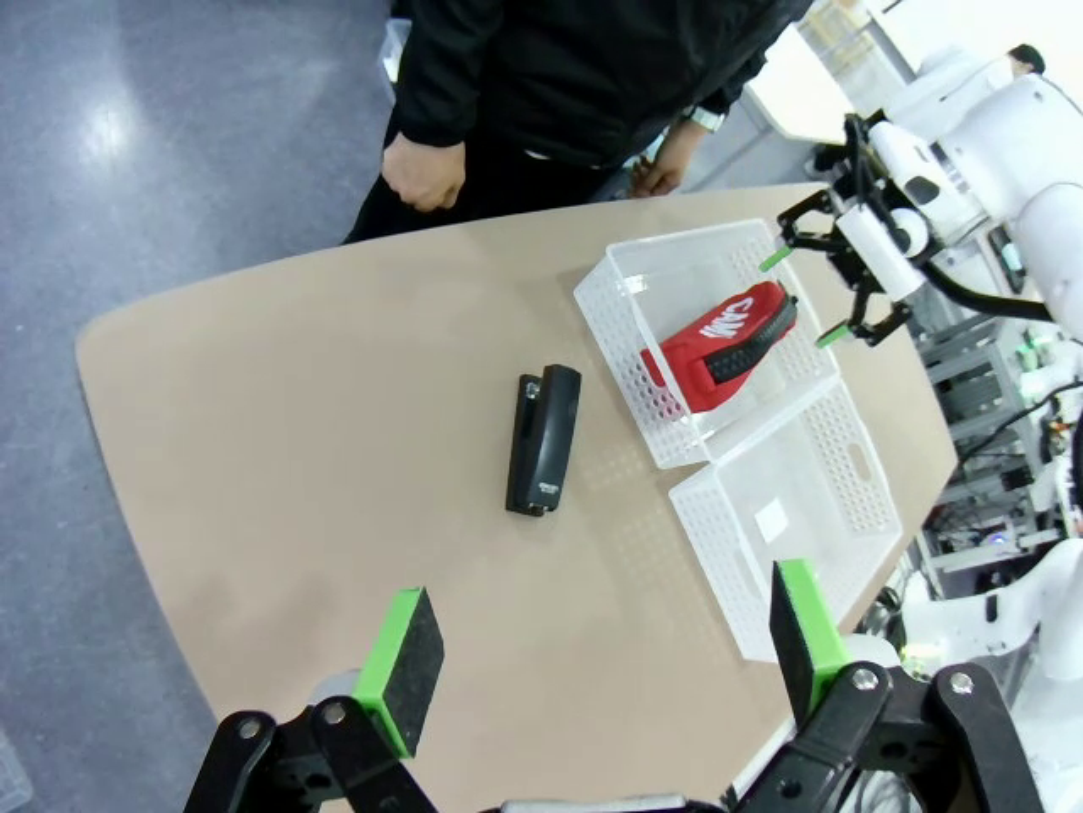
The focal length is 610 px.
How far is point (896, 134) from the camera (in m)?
0.395
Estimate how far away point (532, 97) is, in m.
0.613
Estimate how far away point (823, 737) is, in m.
0.078
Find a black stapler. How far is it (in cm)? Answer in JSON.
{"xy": [547, 405], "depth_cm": 46.9}
